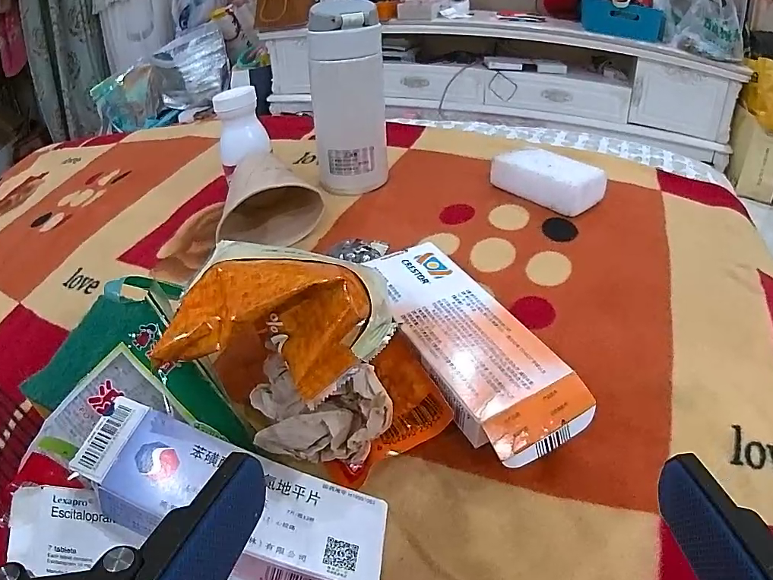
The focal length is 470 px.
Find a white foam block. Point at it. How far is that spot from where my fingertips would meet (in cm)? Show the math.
Where the fingertips would meet: at (458, 455), depth ≈ 12.9 cm
White foam block: at (545, 179), depth ≈ 36.3 cm
Forward = object depth - fingertip depth = 36.3 - 12.9 = 23.4 cm
Right of the fingertips ≈ 7.3 cm
Down from the fingertips ≈ -15.5 cm
Straight-line distance = √(forward² + right² + down²) = √(23.4² + 7.3² + (-15.5)²) = 29.0 cm
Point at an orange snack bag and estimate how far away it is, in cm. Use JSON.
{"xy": [292, 318], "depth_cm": 17.0}
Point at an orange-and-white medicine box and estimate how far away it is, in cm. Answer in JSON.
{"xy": [489, 356], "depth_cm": 22.7}
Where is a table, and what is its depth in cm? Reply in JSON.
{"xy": [603, 546], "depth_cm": 18.2}
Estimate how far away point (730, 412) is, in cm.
23.0
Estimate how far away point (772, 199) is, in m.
1.493
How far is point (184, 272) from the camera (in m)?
0.323
